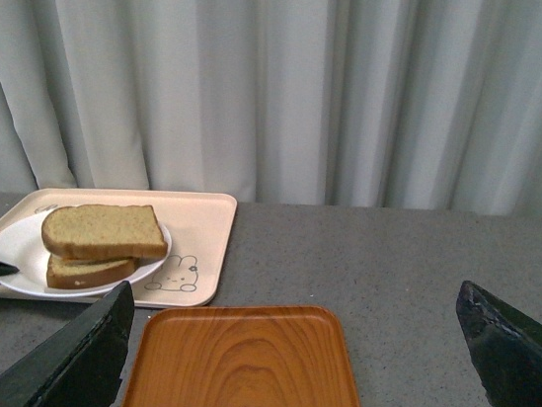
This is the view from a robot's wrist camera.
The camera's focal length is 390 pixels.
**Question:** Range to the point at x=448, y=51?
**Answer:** Approx. 57.0cm

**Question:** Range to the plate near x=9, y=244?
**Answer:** Approx. 53.8cm

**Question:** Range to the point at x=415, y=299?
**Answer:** Approx. 49.2cm

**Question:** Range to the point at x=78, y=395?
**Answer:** Approx. 7.1cm

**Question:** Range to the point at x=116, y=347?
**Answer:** Approx. 8.5cm

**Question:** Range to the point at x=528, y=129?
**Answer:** Approx. 60.5cm

